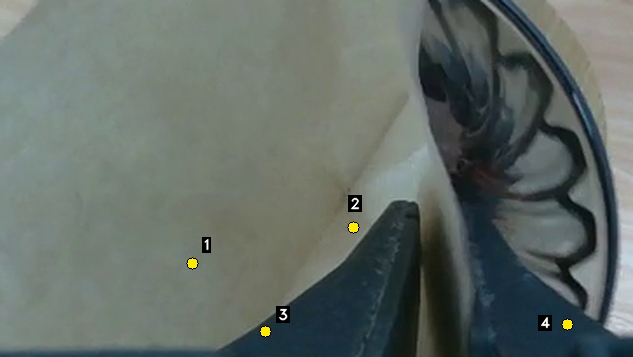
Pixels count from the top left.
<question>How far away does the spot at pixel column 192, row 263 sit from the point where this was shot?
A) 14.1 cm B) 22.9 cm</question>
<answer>A</answer>
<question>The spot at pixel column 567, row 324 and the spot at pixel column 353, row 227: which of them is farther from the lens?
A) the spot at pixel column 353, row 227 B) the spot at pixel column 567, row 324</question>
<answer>A</answer>
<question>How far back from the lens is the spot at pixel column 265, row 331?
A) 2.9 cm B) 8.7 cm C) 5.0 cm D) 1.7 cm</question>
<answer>B</answer>
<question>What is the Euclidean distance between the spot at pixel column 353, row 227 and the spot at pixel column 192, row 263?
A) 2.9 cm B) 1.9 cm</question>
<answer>A</answer>
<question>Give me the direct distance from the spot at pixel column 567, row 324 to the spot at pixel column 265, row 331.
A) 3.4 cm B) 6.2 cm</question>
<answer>A</answer>
